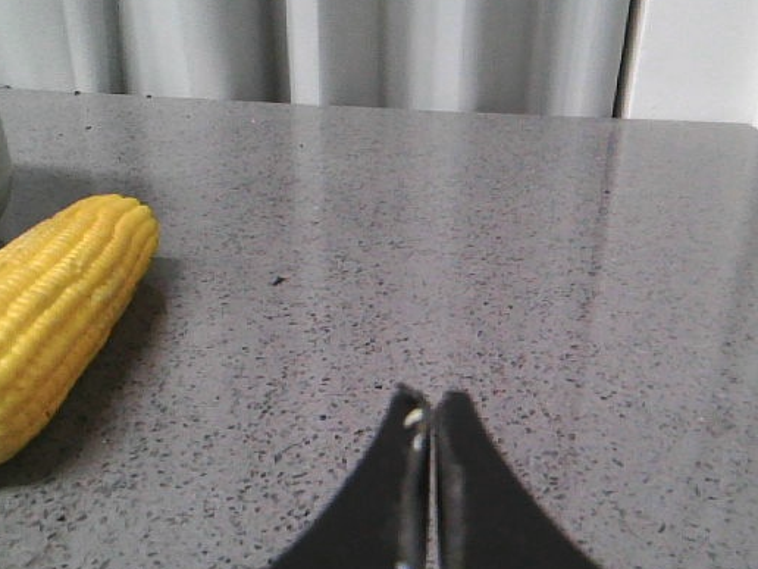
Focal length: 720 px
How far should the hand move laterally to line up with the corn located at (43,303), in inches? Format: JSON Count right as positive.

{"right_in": -5.0}

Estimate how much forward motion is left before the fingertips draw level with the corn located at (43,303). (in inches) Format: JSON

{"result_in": 4.7}

